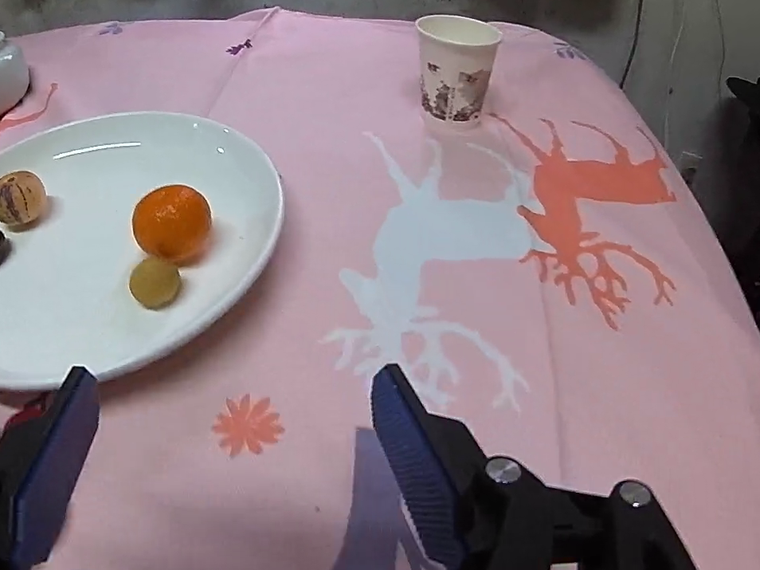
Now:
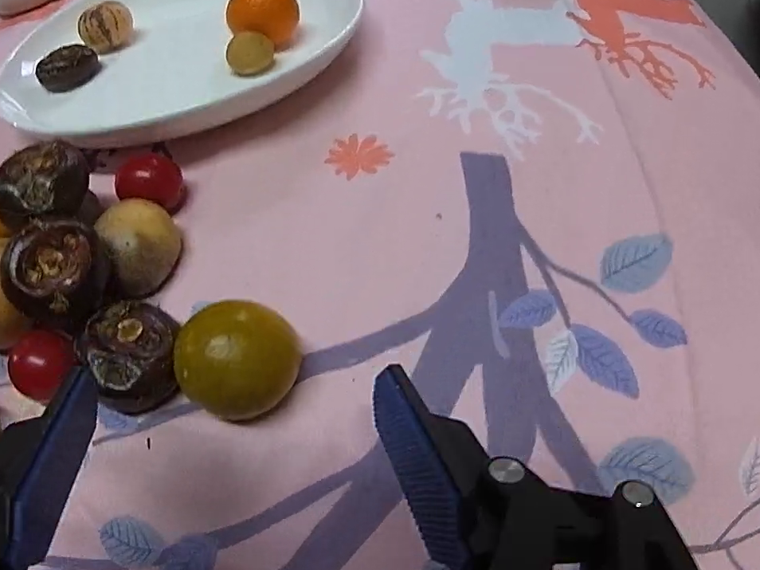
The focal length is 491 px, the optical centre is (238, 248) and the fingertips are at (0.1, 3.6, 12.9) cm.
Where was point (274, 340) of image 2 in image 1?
out of view
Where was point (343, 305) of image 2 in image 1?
out of view
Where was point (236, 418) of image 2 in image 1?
out of view
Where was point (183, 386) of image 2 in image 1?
out of view
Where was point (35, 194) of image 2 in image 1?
out of view
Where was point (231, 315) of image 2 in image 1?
out of view
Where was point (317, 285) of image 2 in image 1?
out of view
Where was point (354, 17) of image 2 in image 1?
[270, 236]
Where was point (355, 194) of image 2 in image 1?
[235, 475]
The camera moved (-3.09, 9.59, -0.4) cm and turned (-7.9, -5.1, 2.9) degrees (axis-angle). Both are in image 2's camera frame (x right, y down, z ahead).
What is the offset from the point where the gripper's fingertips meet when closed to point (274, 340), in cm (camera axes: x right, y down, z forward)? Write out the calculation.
Match in image 1: out of view, so can't triangulate
Depth by eye ≈ 15.1 cm
Right of the camera = (x - centre x) · depth / focal length = (274 - 238) · 15.1 / 491 = 1.1 cm
Down from the camera = (y - centre y) · depth / focal length = (340 - 248) · 15.1 / 491 = 2.8 cm
Offset = (right, down, depth) - fingertips = (1.1, 2.8, 15.1) - (0.1, 3.6, 12.9) = (1.0, -0.8, 2.2) cm
Is that point where the fingertips would close? no
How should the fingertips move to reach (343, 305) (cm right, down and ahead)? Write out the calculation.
Match in image 1: out of view, so can't triangulate
Depth by eye ≈ 18.4 cm
Right of the camera = (x - centre x) · depth / focal length = (343 - 238) · 18.4 / 491 = 3.9 cm
Down from the camera = (y - centre y) · depth / focal length = (305 - 248) · 18.4 / 491 = 2.1 cm
Offset = (right, down, depth) - fingertips = (3.9, 2.1, 18.4) - (0.1, 3.6, 12.9) = (3.8, -1.5, 5.5) cm
Is that point where the fingertips would close? no
